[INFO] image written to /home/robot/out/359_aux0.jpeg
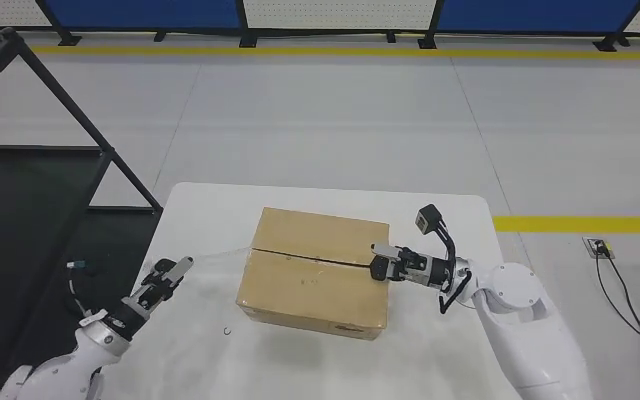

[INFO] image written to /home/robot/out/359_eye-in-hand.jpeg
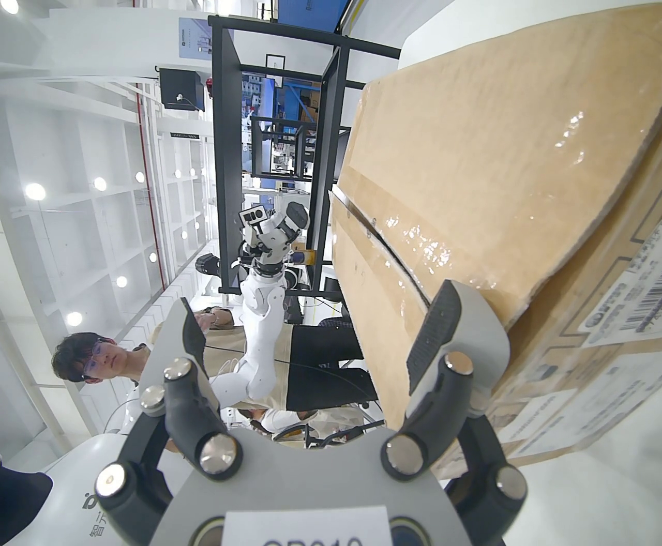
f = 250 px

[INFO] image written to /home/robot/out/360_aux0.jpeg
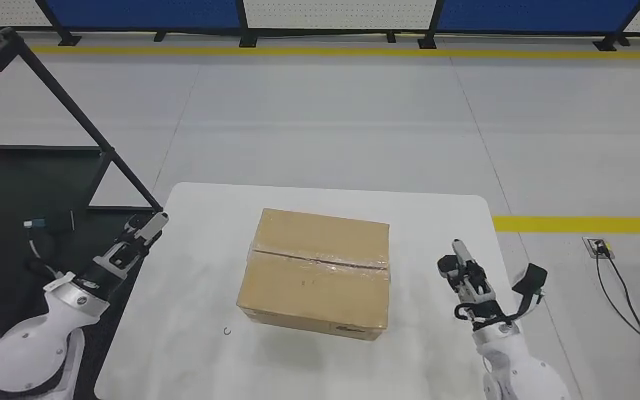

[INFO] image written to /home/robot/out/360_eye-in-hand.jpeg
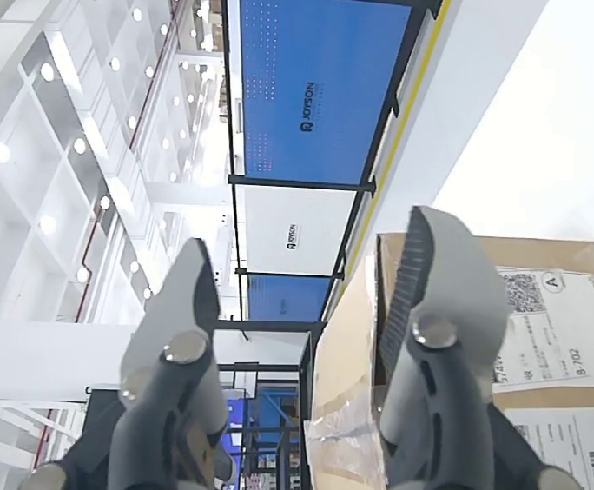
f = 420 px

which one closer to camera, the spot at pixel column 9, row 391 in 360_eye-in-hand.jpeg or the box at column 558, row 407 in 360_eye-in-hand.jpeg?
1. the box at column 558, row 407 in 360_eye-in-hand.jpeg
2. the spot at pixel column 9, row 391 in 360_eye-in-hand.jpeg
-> 1. the box at column 558, row 407 in 360_eye-in-hand.jpeg
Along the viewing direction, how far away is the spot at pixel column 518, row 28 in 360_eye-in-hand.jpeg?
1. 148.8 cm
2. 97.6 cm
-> 1. 148.8 cm
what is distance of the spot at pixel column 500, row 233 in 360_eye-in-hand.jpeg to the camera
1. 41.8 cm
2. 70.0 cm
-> 1. 41.8 cm
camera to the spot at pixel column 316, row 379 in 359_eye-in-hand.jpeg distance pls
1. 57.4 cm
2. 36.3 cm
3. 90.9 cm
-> 3. 90.9 cm
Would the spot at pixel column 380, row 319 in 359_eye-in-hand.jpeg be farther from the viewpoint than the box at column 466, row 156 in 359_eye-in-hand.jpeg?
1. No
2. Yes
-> 2. Yes
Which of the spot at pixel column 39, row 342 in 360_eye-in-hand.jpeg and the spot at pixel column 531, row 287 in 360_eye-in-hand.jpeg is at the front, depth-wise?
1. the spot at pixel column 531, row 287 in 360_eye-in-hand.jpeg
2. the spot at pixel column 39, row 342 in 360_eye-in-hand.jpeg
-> 1. the spot at pixel column 531, row 287 in 360_eye-in-hand.jpeg
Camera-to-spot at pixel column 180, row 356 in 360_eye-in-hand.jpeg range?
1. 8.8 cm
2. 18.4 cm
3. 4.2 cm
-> 1. 8.8 cm
